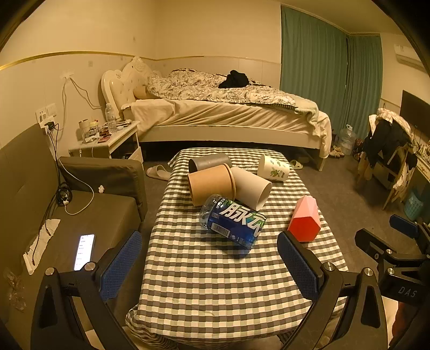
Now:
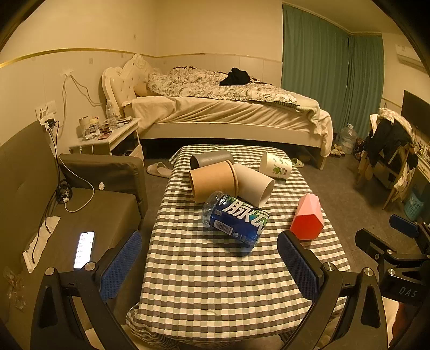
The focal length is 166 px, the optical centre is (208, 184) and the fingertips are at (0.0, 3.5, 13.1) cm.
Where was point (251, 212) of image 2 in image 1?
[248, 214]
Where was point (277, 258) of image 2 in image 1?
[275, 260]
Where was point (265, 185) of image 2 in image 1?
[262, 188]
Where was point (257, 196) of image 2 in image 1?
[254, 199]
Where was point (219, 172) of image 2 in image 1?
[216, 176]
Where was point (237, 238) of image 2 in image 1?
[234, 240]
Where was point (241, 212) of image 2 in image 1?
[238, 215]
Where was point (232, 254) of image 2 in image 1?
[230, 256]
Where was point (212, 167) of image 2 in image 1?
[209, 170]
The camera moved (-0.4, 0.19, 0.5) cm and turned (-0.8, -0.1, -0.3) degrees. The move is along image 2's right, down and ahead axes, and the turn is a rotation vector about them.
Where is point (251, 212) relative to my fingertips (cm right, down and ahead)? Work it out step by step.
Same point in image 1: (248, 214)
Lens distortion: small
Corrected for the turn = (248, 214) rotated by (0.8, 0.1, 0.3) degrees = (248, 212)
Parallax in x = 248 - 251 = -3 px, too small to triangulate
Depth ≈ 25.7 cm
Right of the camera ≈ 6.8 cm
Down from the camera ≈ 4.4 cm
From the fingertips = (right, down, depth) - fingertips = (6.8, 4.4, 25.7) - (0.0, 3.5, 13.1) = (6.8, 0.9, 12.6) cm
Would closing now pinch that exact spot? no
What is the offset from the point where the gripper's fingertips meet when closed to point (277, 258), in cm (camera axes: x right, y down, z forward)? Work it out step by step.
Same point in image 1: (275, 260)
Lens distortion: too large to triangulate
Depth ≈ 25.2 cm
Right of the camera ≈ 12.1 cm
Down from the camera ≈ 13.0 cm
From the fingertips = (right, down, depth) - fingertips = (12.1, 13.0, 25.2) - (0.0, 3.5, 13.1) = (12.1, 9.5, 12.1) cm
Would closing now pinch that exact spot? no
